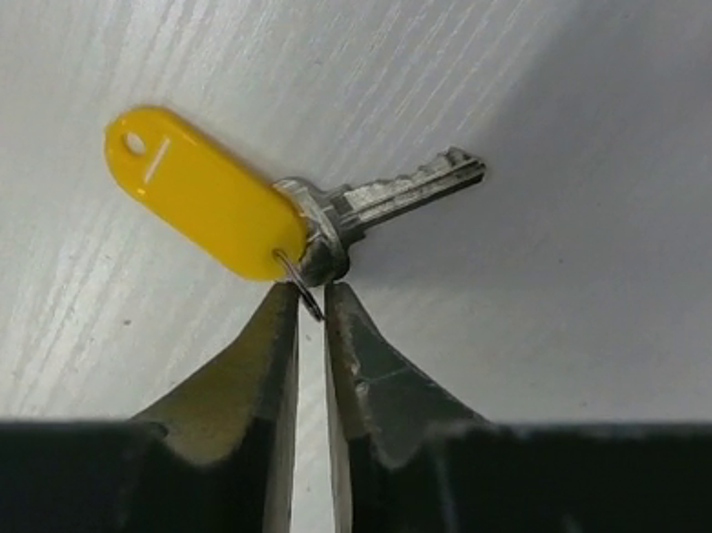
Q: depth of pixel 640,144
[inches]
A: 5.0 inches
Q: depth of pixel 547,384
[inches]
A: 6.3 inches
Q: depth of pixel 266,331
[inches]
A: 4.4 inches
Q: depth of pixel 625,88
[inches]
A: 4.8 inches
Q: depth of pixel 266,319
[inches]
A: 4.7 inches
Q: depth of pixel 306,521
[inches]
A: 8.0 inches
